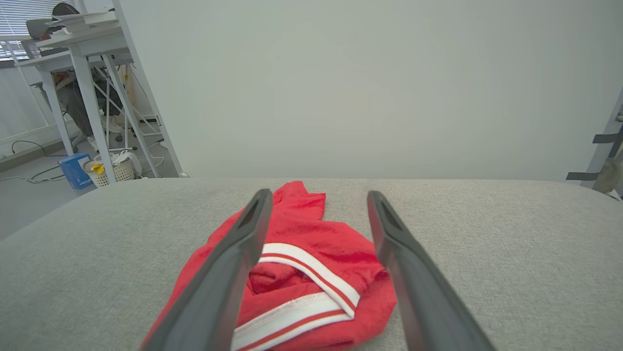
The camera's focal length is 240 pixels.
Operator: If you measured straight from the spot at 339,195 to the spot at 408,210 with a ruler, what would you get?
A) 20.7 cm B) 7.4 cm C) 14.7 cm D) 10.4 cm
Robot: D
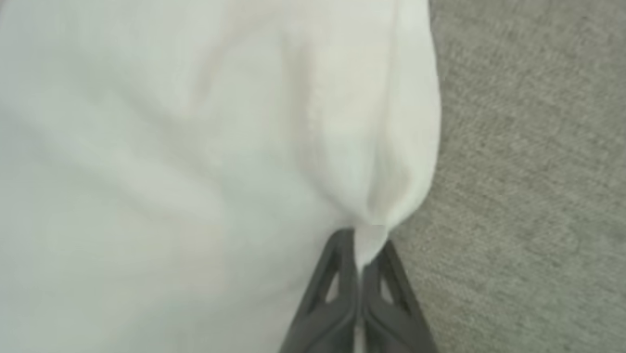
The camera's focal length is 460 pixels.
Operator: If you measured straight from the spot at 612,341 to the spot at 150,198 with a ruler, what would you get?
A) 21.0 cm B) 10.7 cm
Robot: B
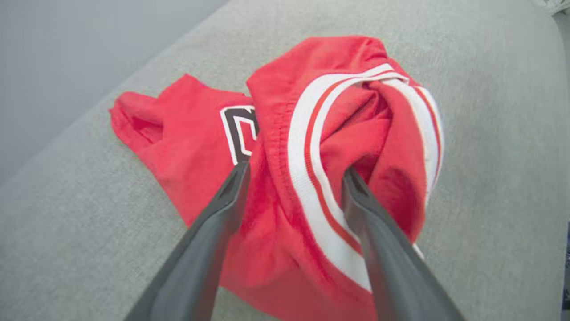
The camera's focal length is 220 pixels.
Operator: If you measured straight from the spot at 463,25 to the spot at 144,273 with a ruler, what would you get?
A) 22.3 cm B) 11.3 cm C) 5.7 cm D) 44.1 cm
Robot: D
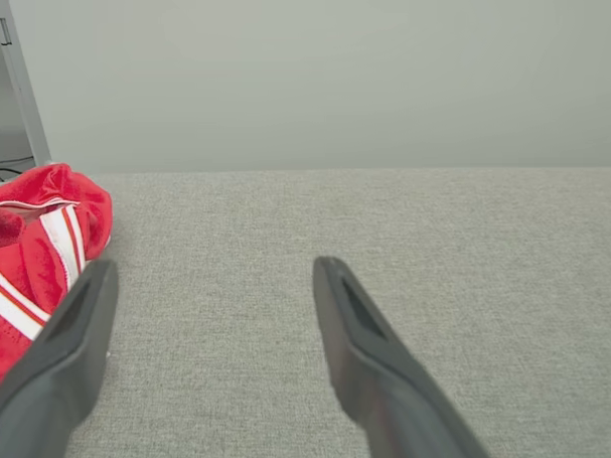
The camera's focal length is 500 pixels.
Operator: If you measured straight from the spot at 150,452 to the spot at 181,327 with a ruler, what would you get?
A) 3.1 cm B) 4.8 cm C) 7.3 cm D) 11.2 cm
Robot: C
